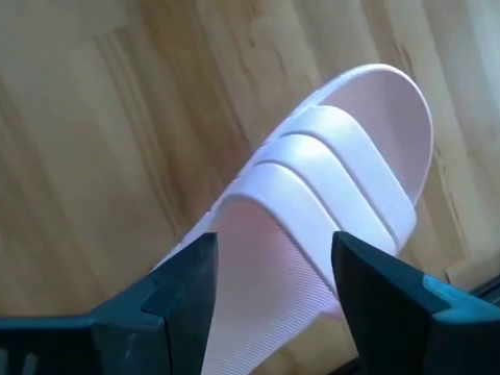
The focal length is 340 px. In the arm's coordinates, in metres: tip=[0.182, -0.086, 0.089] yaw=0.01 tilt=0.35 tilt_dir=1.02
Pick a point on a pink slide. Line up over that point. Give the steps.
Pink slide: at (331, 177)
Going straight down, the gripper lands at: (232, 207)
Gap right in the image: about 0.041 m
Gap up in the image: about 0.020 m
Image right, in the arm's axes = (cos(yaw), sin(yaw)) = (cos(0.01), sin(0.01)) = (1.000, 0.010)
Image up, in the arm's axes = (-sin(yaw), cos(yaw)) = (-0.010, 1.000)
Move = gap right * image right + gap up * image up = 0.041 * (1.000, 0.010) + 0.020 * (-0.010, 1.000) = (0.041, 0.020) m
Target = tip + move = (0.182, -0.086) + (0.041, 0.020) = (0.223, -0.066) m
Distance to move = sqrt(0.041^2 + 0.020^2) = 0.046 m
Lined up already (within 0.02 m)? 0.046 >= 0.02, so no
